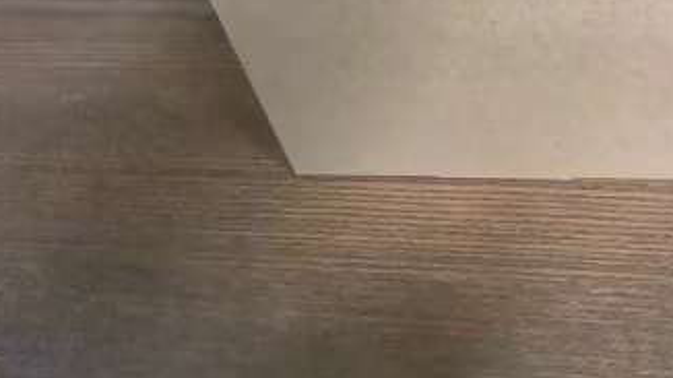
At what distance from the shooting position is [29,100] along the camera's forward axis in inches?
10.35

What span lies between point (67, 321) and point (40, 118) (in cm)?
8.1

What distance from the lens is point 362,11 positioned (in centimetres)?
15.0

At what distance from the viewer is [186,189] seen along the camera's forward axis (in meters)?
0.23

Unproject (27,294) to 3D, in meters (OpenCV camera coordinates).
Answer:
(-0.093, 0.033, 0.223)

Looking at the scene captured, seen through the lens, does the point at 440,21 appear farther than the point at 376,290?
No

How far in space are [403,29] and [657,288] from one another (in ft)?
0.34

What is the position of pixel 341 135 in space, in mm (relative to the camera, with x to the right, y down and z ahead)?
(2, -16, 198)

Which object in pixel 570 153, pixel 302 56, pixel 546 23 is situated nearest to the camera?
pixel 546 23

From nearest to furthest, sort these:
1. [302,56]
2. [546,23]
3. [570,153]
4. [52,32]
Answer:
[546,23] < [302,56] < [570,153] < [52,32]

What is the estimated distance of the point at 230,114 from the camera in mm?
241

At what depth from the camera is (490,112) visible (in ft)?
0.58

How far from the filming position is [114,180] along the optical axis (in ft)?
0.78

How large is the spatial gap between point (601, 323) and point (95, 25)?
216 mm

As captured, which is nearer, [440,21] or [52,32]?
[440,21]

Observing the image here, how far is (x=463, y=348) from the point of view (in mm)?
184

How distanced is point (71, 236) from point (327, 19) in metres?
0.12

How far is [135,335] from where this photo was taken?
0.21m

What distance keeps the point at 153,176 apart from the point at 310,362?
8.6cm

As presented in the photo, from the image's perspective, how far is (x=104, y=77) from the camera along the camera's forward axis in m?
0.26

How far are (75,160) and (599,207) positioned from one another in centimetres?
17.6

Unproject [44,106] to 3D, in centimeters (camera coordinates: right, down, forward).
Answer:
(-10.3, -3.0, 26.0)

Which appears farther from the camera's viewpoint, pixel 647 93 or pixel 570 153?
pixel 570 153
